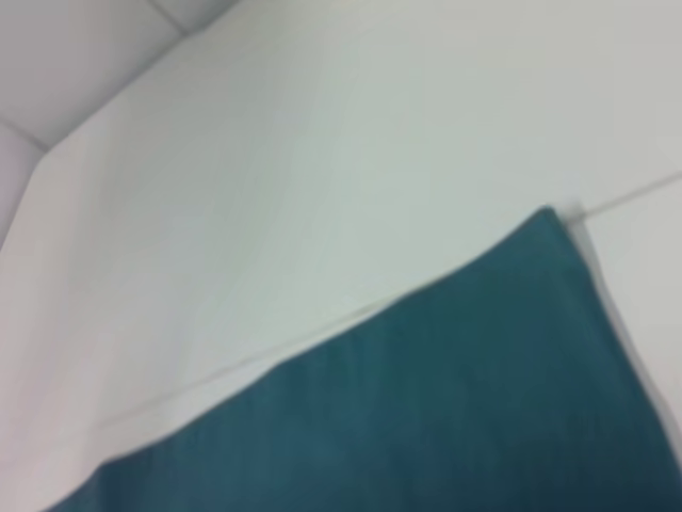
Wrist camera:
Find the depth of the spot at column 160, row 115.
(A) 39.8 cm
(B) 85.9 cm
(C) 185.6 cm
B
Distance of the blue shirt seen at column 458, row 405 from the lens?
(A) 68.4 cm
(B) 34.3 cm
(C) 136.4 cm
B
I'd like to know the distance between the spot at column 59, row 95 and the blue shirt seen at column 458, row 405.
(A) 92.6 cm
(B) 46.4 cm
A
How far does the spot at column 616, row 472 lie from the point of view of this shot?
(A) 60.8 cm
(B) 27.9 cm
B
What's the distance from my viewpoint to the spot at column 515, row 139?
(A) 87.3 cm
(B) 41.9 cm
B
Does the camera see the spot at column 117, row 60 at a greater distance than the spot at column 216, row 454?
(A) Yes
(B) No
A
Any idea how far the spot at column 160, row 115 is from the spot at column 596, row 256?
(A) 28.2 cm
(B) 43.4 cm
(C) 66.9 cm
C
